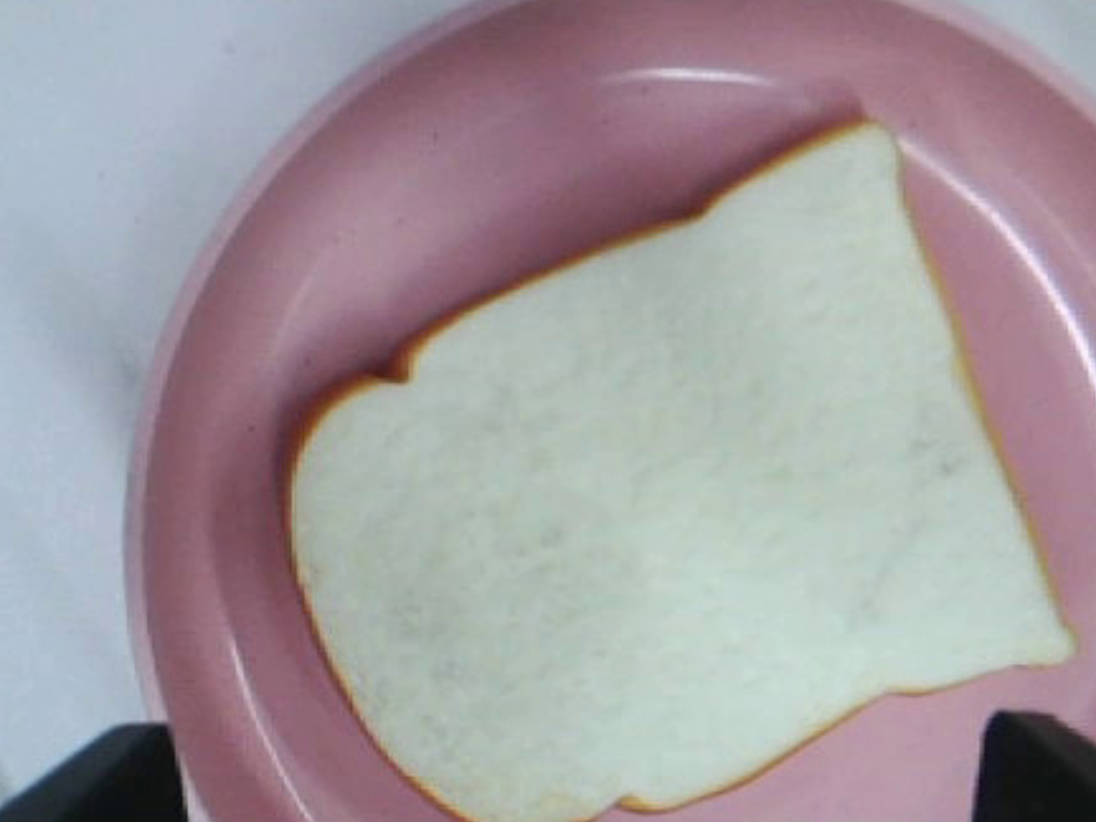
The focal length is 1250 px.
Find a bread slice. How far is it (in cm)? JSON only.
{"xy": [673, 506], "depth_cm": 22.2}
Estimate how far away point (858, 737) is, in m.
0.255
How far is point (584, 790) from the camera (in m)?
0.228
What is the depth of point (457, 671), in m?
0.222
